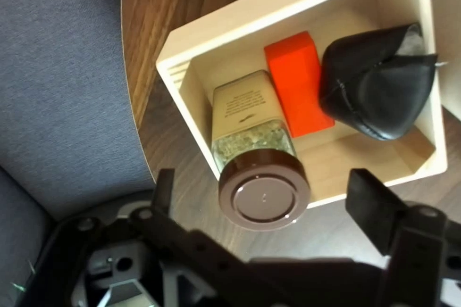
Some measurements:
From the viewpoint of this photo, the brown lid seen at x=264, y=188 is 16 cm away.
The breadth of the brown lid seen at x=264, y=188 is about 4 cm.
